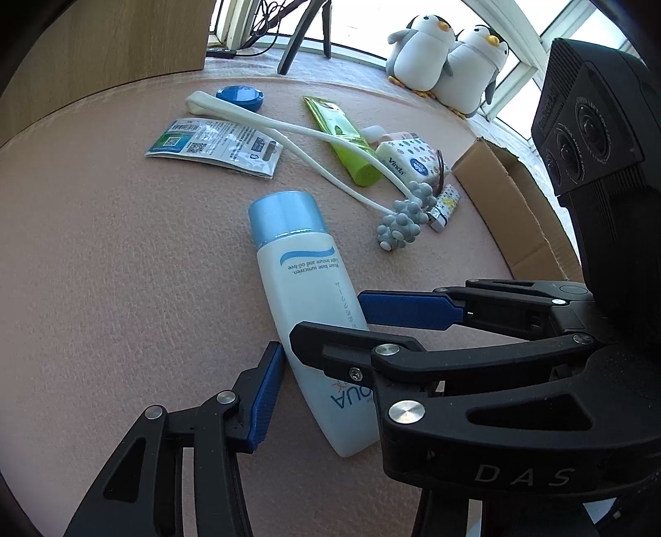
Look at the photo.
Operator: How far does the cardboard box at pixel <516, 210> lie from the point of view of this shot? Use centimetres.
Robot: Roughly 22.0 cm.
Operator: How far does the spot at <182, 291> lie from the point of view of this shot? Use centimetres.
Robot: Roughly 12.1 cm.
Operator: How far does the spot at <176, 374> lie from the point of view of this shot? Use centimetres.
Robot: Roughly 10.3 cm.
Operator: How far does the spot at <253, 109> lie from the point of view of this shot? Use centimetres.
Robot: Roughly 19.9 cm.
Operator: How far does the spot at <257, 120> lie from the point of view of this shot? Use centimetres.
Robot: Roughly 16.7 cm.
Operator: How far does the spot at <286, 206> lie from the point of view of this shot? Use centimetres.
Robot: Roughly 12.8 cm.
